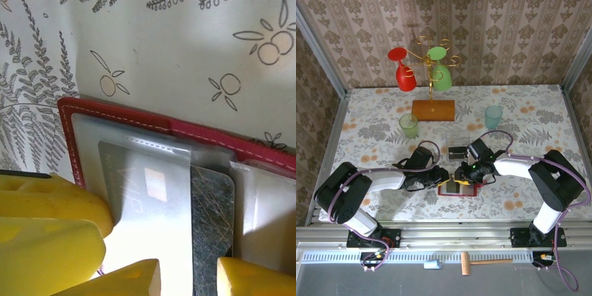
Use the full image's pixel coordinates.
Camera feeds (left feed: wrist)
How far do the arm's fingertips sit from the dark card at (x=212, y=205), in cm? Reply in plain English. The Euclidean distance from the gripper fingertips to the dark card at (x=212, y=205) is 2.3 centimeters.
